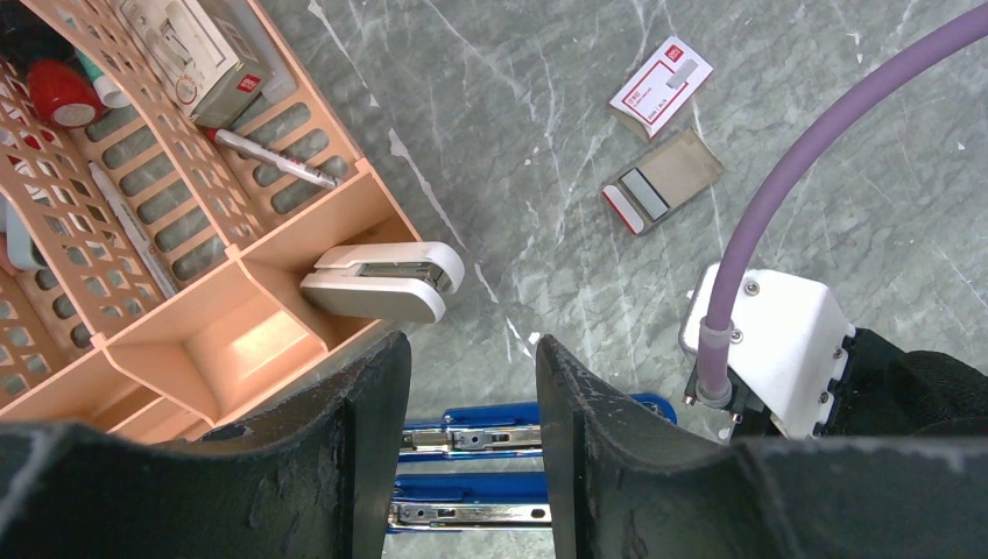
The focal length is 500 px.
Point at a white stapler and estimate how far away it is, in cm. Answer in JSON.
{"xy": [386, 280], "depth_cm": 26.9}
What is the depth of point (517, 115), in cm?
35.5
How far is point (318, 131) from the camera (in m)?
0.349
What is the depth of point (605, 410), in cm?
9.0
